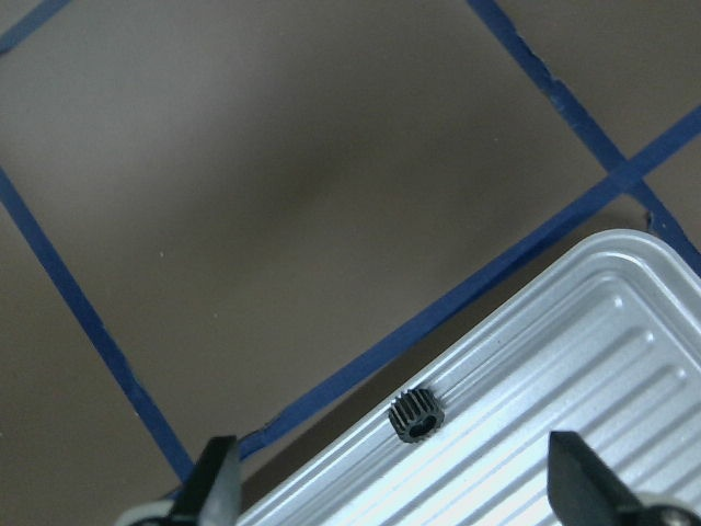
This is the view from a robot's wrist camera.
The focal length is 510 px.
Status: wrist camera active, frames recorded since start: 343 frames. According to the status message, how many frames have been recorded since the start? The status message reports that 343 frames have been recorded since the start.
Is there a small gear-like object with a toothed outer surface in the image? Yes, a small gear-like object with a toothed outer surface is present.
The gripper needs to line up with the whitish ribbed tray at 570,362; what side-to-side move does that take (centimetres)? 8.2 centimeters right
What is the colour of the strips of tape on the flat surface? Dark blue
From the hand camera, give the whitish ribbed tray at 570,362's vertical offset from the gripper centerline. (in centimetres) 0.8 centimeters up
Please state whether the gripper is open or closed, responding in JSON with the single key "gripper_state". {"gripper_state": "open"}
Still short of the whitish ribbed tray at 570,362 after the jaws advance 10 centimeters straight ahead? (Y/N) N
